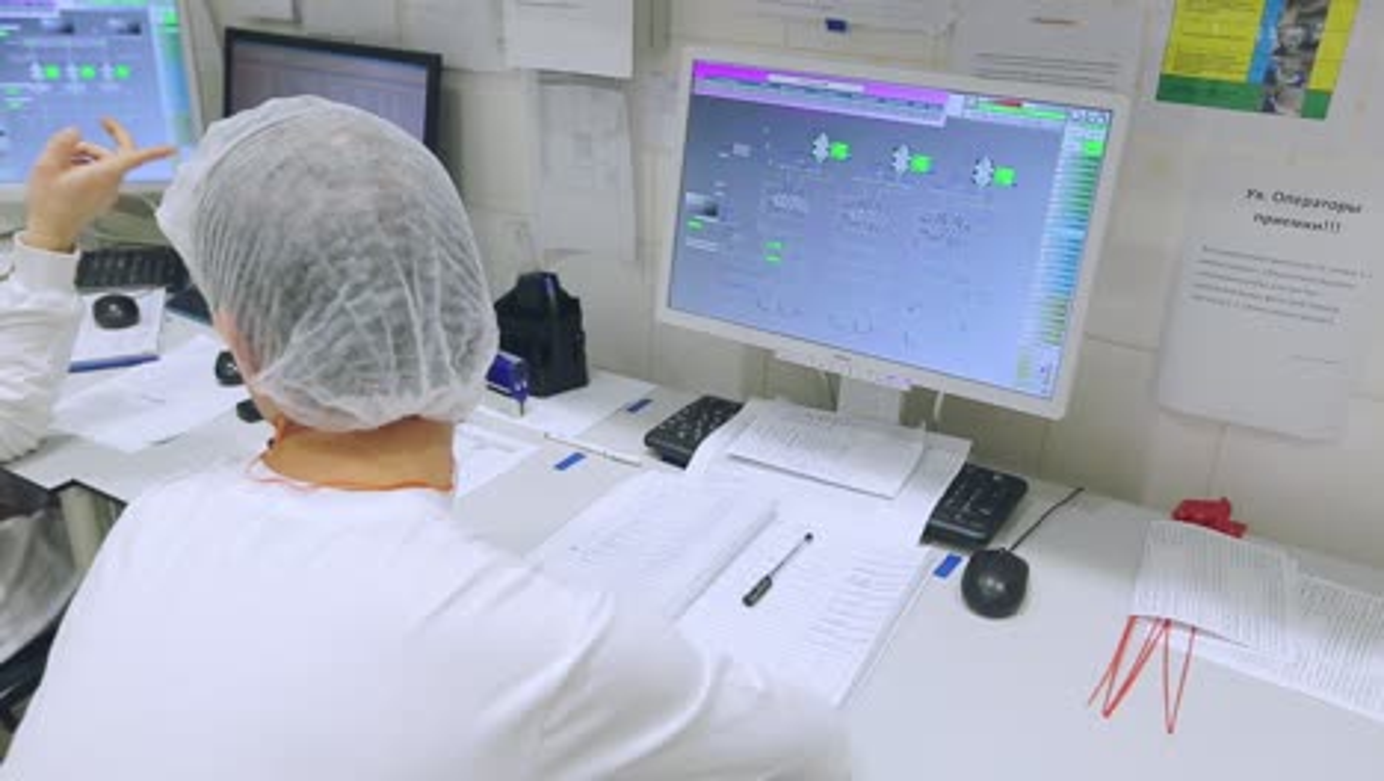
Let me know the length of the mesh hair cap at (335, 264).
0.31 m

Looking at the picture, what's the actual width of the mesh hair cap at (335, 264)?
0.21 m

Does the background monitor at (894, 223) stretch wider than 0.2 m? Return a boolean.
true

